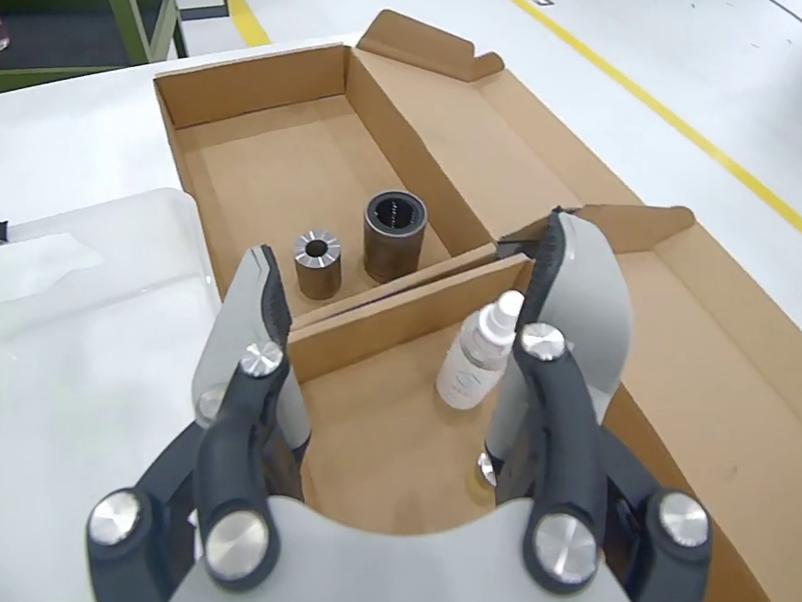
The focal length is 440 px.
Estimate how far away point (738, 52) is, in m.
2.37
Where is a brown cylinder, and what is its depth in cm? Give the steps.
Position in the image: (393, 220)
Endpoints: (364, 236), (422, 236)
Apparent size = 422 - 364 = 58 px
Real size ~ 4.8 cm
Depth = focal length * real size / apparent size = 440 * 4.8 / 58 = 36.4 cm
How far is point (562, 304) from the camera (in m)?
0.10
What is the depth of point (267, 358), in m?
0.09
